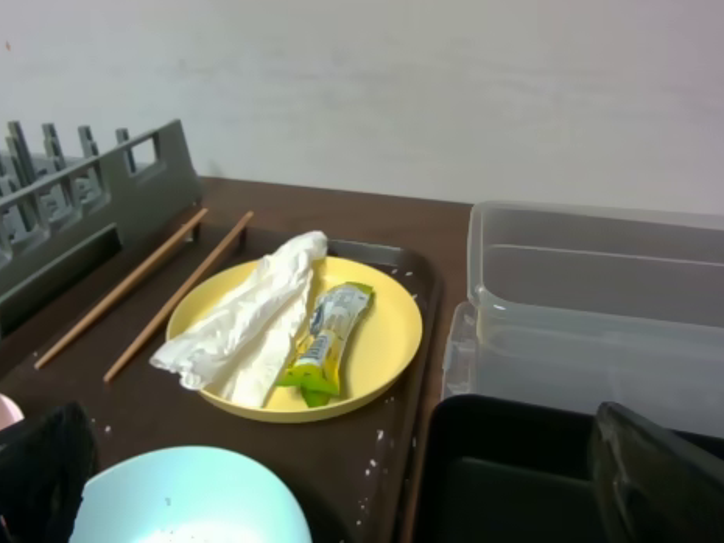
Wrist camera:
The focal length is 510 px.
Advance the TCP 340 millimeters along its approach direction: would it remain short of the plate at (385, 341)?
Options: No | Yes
No
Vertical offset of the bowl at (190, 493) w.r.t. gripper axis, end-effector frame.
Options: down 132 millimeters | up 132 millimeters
down 132 millimeters
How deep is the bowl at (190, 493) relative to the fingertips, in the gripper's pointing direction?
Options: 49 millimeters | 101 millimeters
101 millimeters
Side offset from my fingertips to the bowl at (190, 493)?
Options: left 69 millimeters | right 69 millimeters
left 69 millimeters
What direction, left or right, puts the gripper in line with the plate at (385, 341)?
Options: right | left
right
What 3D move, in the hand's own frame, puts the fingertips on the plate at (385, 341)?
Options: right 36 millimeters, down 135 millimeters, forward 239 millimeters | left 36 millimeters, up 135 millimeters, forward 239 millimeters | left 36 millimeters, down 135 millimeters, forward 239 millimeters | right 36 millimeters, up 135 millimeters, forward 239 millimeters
right 36 millimeters, down 135 millimeters, forward 239 millimeters
